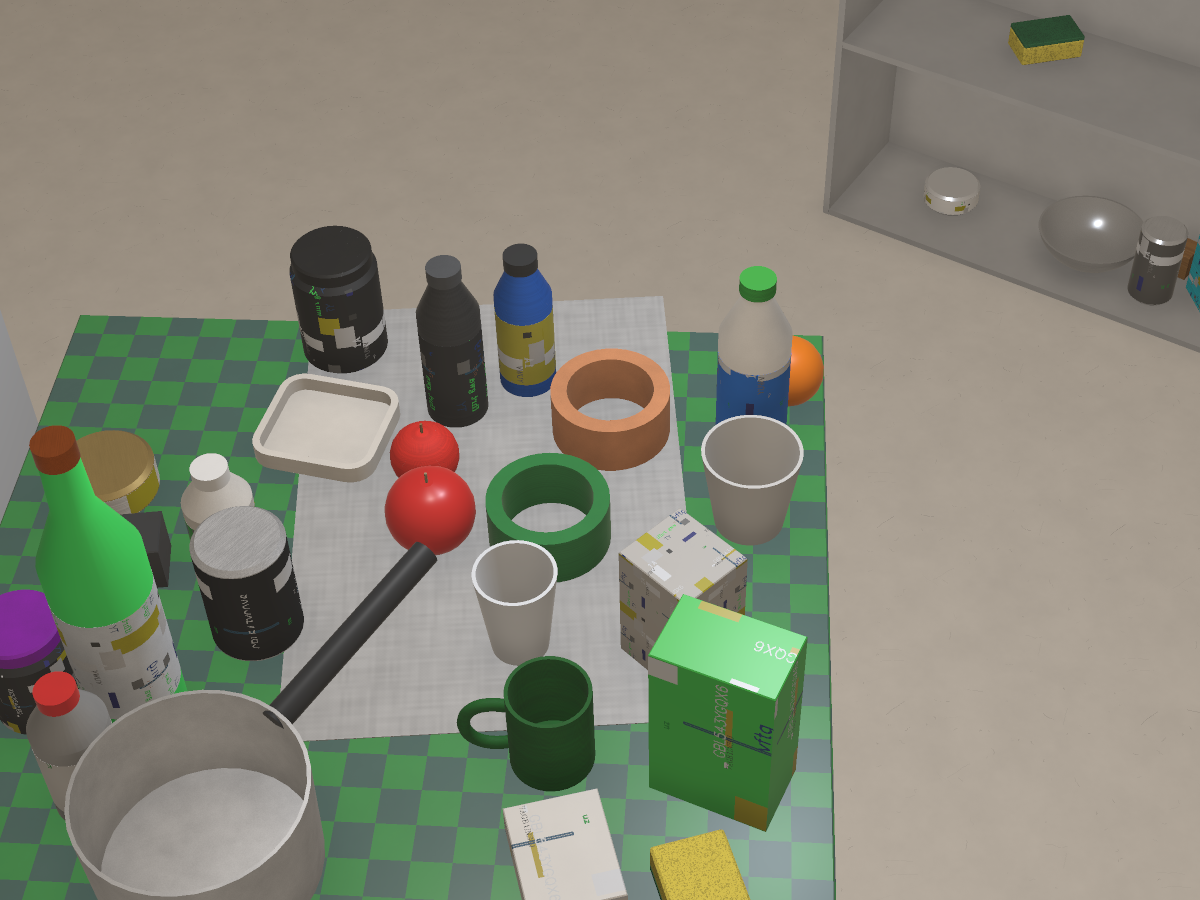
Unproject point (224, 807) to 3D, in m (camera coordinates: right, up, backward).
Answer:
(-0.280, -0.266, -1.408)

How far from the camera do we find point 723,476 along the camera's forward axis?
5.231 ft

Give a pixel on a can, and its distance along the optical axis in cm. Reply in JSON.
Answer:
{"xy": [120, 469], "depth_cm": 161.0}

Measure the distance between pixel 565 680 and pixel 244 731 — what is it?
24.0cm

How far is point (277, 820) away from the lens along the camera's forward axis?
1.40m

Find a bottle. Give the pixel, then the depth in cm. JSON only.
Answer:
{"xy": [451, 346], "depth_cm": 161.3}

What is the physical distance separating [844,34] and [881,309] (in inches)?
15.93

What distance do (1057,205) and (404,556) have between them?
1.75 metres

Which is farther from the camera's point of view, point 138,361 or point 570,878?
point 138,361

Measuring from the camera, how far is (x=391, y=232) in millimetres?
2961

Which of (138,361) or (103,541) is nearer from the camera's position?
(103,541)

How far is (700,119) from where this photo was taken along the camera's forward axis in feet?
10.33

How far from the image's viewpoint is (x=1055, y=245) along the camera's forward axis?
287.3 centimetres

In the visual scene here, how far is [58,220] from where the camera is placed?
300.1 centimetres

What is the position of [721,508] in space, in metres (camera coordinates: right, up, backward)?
(0.100, -0.048, -1.554)

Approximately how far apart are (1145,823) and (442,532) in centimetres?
106.3

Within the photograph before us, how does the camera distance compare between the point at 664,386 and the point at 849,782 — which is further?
the point at 849,782

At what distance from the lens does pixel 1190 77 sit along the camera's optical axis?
2.66 metres

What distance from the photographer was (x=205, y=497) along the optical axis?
1.49 meters
